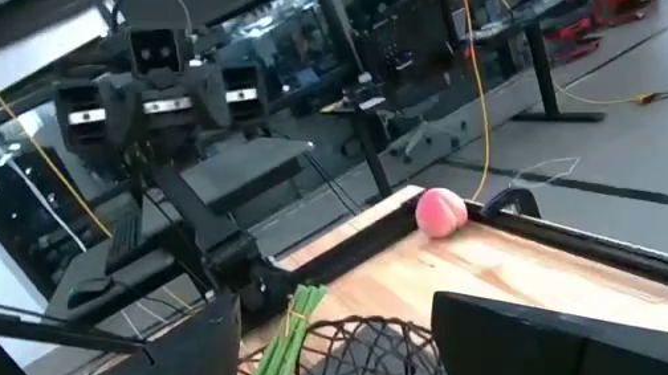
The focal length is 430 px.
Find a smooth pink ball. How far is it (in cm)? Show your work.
Location: (442, 208)
Opposite edges: (419, 226), (459, 197)
Size in the image = sqrt((459 - 419)^2 + (226 - 197)^2) = 49 px
Physical size ≈ 7.6 cm
Depth = focal length * physical size / size in the image = 430 * 7.6 / 49 = 66.7 cm
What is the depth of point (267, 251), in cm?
327.2
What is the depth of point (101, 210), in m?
3.470
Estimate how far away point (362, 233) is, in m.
0.795
